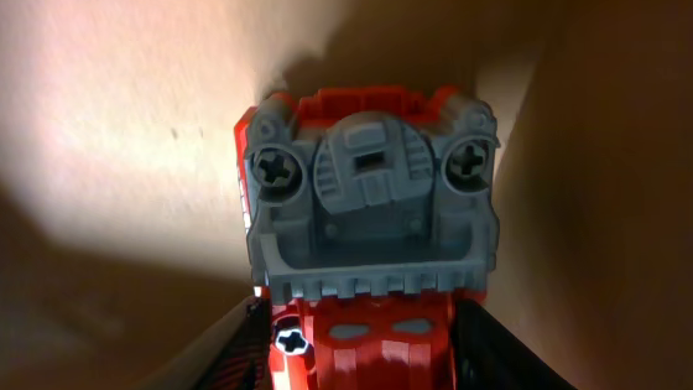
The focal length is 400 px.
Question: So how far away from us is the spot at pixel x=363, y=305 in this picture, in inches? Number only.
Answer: 3.8

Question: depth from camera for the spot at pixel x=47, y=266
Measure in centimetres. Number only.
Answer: 14.7

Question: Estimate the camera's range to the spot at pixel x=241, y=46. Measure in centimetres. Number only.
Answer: 12.4

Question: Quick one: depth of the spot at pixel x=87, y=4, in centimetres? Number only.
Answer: 11.7

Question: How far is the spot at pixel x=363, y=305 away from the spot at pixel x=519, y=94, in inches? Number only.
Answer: 3.6

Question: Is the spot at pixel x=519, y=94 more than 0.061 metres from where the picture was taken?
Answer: Yes.

